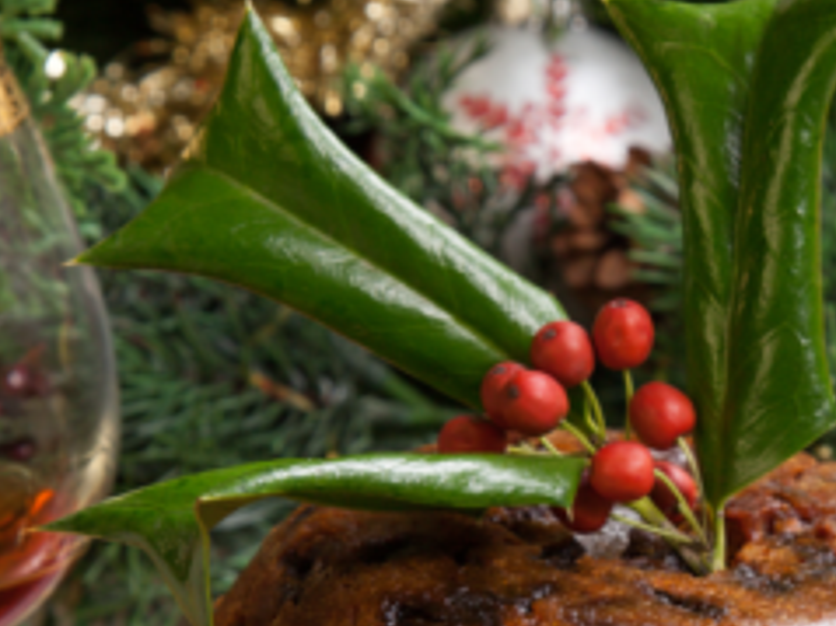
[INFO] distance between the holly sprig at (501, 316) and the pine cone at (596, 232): 16 cm
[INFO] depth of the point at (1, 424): 50 cm
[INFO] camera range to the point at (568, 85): 59 cm
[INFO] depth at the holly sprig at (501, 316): 43 cm
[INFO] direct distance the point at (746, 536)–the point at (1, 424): 13 cm
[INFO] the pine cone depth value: 58 cm
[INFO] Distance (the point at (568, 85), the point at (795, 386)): 19 cm
